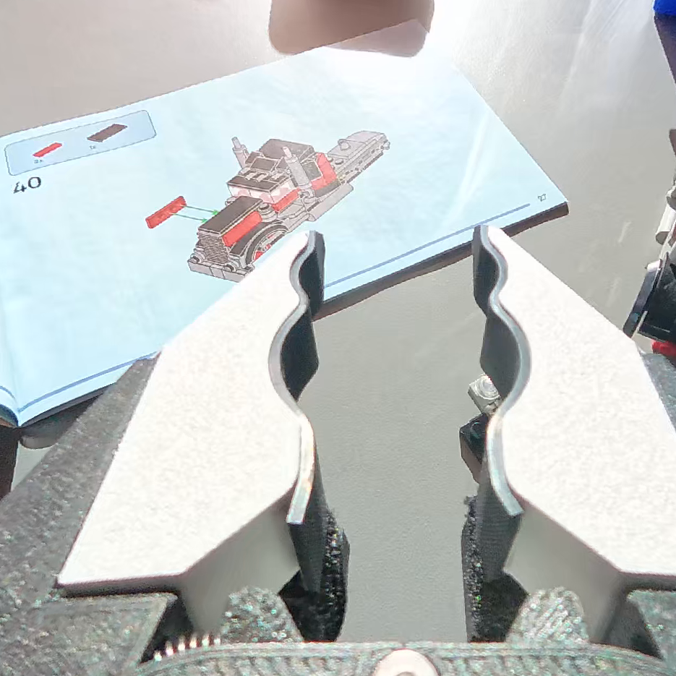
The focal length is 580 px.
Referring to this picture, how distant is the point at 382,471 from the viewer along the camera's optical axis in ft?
0.560

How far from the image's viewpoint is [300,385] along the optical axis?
0.367 feet

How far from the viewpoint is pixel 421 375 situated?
183mm

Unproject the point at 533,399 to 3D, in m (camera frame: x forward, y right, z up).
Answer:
(0.083, 0.029, -0.009)

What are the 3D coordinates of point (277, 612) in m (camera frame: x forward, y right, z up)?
(0.063, -0.005, -0.027)

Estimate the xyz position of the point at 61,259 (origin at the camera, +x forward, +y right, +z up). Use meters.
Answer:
(0.215, -0.094, 0.029)

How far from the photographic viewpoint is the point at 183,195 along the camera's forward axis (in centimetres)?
22.5

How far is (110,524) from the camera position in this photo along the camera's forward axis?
74mm

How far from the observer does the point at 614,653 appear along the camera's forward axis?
52mm

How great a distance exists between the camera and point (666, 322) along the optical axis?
0.528 ft

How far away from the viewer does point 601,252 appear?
195 millimetres

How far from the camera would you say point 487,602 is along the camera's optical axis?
15.2cm
